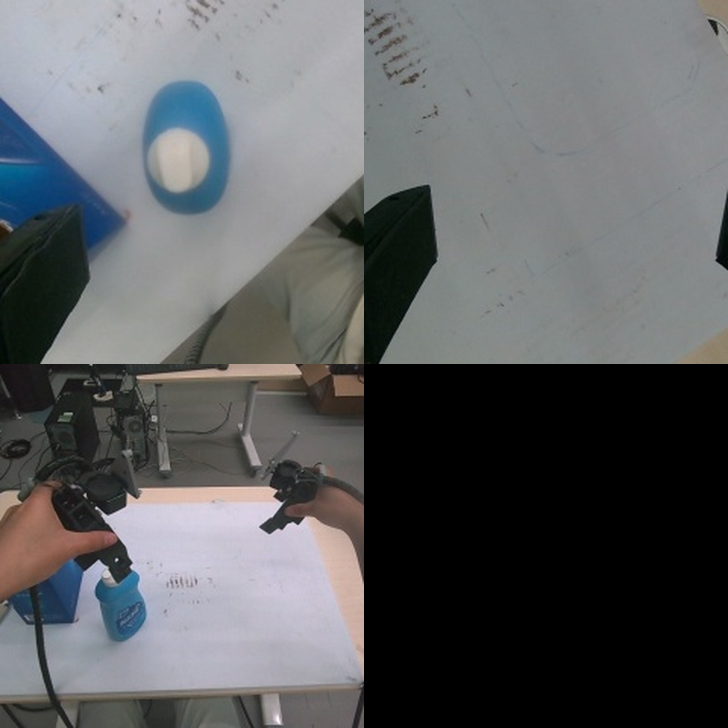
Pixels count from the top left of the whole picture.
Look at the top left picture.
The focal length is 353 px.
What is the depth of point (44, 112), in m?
0.38
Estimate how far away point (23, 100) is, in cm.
37.9
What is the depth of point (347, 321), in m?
0.49
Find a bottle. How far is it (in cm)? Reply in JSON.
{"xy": [186, 146], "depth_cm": 18.0}
